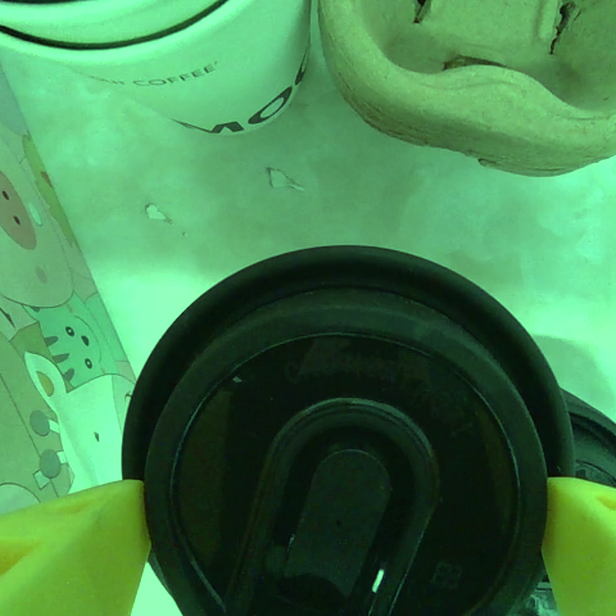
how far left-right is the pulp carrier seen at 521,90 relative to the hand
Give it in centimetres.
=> For the pulp carrier seen at 521,90: 4.4 cm to the right.
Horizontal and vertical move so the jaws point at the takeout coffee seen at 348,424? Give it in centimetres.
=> Correction is 0.0 cm to the right and 2.0 cm up.
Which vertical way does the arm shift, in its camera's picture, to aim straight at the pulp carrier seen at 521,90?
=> Up, as the camera sees it.
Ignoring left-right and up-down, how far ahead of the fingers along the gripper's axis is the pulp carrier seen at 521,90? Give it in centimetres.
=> About 6.6 cm.
